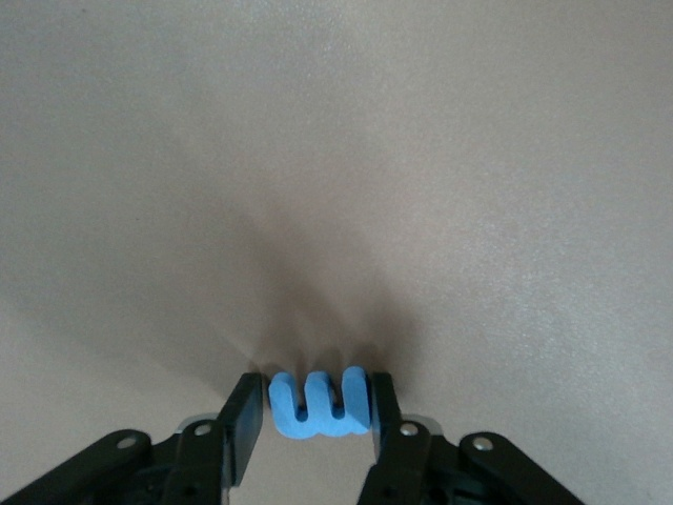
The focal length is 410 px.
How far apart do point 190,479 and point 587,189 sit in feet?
0.470

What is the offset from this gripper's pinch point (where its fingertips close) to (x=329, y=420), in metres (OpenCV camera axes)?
(0.007, -0.003, -0.016)

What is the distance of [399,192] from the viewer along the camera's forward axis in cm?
13.9

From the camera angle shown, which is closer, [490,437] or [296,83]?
[490,437]

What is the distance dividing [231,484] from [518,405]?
105 millimetres

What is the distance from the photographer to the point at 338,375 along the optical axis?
15.4cm

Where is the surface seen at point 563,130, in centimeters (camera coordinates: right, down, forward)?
(7.3, -4.1, 13.2)

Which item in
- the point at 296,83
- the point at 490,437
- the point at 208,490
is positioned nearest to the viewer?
the point at 208,490

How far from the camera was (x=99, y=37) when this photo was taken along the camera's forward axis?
0.440 feet

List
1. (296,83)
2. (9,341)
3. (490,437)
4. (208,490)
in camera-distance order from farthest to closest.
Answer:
(9,341), (296,83), (490,437), (208,490)

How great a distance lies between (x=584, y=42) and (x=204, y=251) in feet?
0.468

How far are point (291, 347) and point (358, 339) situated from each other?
0.025 m

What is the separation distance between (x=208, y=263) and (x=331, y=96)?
0.238 ft

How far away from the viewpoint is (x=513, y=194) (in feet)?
0.450

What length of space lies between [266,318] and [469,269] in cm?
7.5

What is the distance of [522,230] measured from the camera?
13.9 centimetres

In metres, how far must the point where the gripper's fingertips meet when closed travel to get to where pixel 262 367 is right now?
0.030

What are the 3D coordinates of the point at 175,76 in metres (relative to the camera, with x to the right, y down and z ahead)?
(-0.055, -0.060, 0.135)

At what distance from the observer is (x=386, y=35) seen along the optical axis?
0.129m

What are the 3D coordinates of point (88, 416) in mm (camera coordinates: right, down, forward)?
(-101, 64, 162)

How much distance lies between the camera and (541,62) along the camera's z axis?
12.8 centimetres

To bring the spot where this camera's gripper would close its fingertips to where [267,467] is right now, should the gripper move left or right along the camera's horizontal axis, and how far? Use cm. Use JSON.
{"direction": "left", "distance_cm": 1.9}

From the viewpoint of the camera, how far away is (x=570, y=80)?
0.129m

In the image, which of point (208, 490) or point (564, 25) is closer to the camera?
point (208, 490)

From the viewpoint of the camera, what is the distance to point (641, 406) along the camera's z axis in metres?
0.150

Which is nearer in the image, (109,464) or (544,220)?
(109,464)

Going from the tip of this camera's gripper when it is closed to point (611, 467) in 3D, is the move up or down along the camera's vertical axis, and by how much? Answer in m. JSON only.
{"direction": "down", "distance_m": 0.019}
